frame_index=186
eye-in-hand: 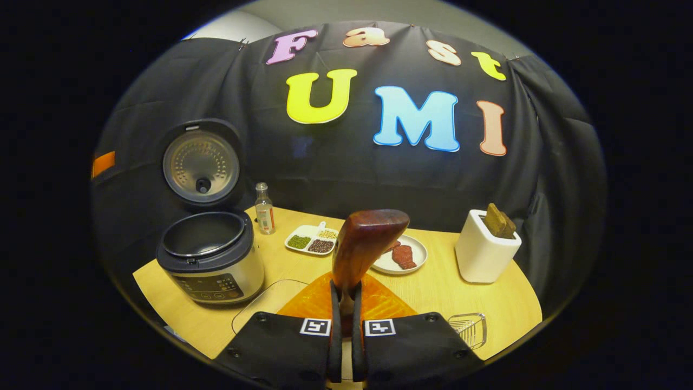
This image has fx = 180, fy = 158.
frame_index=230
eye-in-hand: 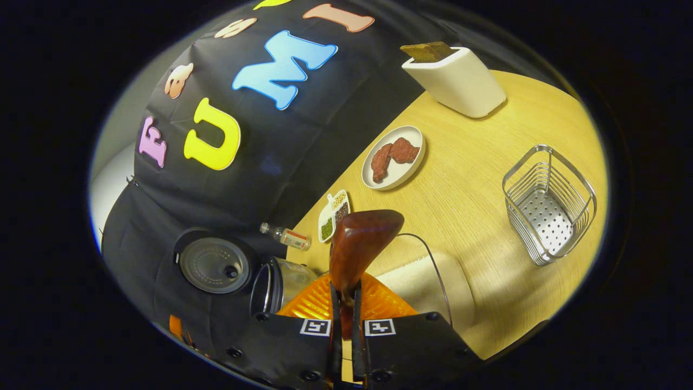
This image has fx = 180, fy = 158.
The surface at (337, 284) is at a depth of 0.10 meters.
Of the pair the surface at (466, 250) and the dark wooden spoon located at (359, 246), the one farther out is the surface at (466, 250).
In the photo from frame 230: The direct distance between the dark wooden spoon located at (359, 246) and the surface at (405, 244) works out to 0.26 meters.
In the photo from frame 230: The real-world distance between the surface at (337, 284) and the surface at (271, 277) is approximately 0.26 meters.
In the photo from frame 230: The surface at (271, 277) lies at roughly 0.28 meters from the camera.
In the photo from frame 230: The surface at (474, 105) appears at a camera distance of 0.21 meters.
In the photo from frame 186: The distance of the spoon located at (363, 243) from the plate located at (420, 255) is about 0.47 meters.
